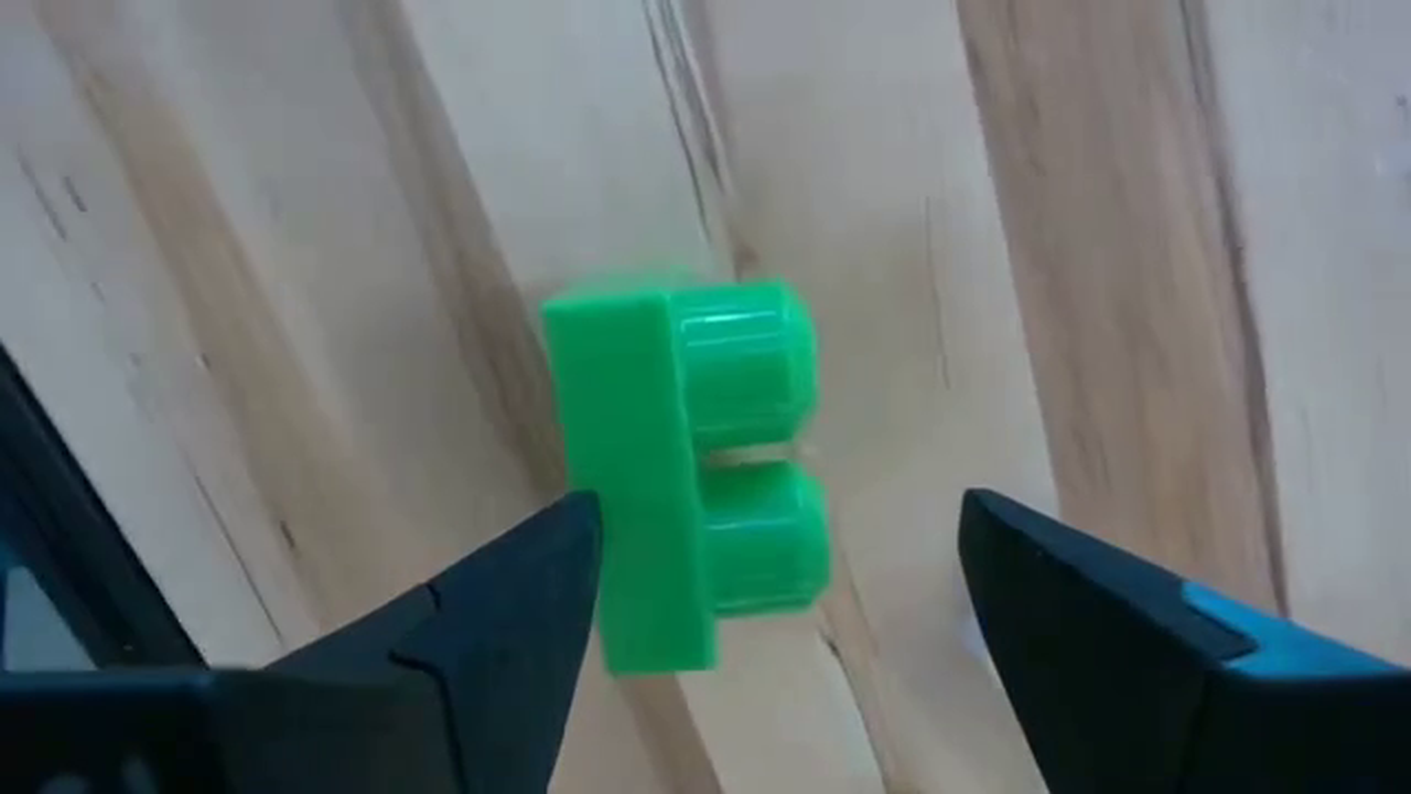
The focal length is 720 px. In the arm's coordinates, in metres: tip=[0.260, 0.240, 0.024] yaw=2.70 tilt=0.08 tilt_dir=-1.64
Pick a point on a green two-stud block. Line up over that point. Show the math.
Green two-stud block: pixel (682, 477)
Where the gripper would land: (785, 513)
Error right in the picture: about -0.016 m
Error up in the picture: about 0.007 m
Picture right, in the arm's axes = (cos(yaw), sin(yaw)) = (cos(2.70), sin(2.70)) = (-0.904, 0.427)
Picture up, in the arm's axes = (-sin(yaw), cos(yaw)) = (-0.427, -0.904)
Move = error right * picture right + error up * picture up = -0.016 * (-0.904, 0.427) + 0.007 * (-0.427, -0.904) = (0.011, -0.013) m
Goal = tip + move = (0.260, 0.240) + (0.011, -0.013) = (0.271, 0.227) m
Distance to move = sqrt(0.011^2 + (-0.013)^2) = 0.017 m
Lined up to begin with (within 0.02 m)? 0.017 < 0.02, so yes
